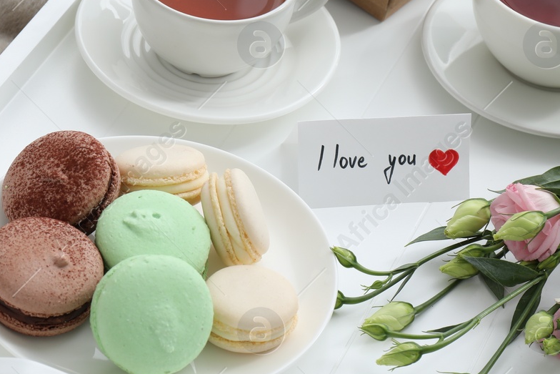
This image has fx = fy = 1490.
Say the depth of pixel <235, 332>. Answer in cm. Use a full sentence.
Looking through the camera, pixel <235, 332> is about 70.8 cm away.

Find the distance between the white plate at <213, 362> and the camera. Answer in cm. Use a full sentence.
In this image, the depth of the white plate at <213, 362> is roughly 71.9 cm.

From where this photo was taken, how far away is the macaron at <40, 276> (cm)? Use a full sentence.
Looking through the camera, the macaron at <40, 276> is about 70.0 cm away.

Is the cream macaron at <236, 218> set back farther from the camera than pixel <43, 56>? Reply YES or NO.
NO.

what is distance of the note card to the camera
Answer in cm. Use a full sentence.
Looking through the camera, the note card is about 81.6 cm away.

